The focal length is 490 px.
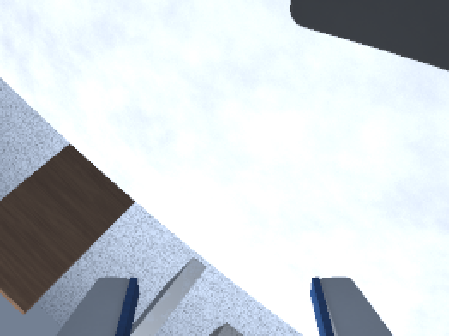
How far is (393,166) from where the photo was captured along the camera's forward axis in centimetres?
32.0

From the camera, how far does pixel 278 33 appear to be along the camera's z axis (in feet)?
0.99

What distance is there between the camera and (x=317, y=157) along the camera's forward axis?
0.35m

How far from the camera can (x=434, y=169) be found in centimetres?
30.3

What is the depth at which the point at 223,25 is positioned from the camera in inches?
12.61

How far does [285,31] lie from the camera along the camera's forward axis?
0.983 ft

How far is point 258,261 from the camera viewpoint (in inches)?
18.30
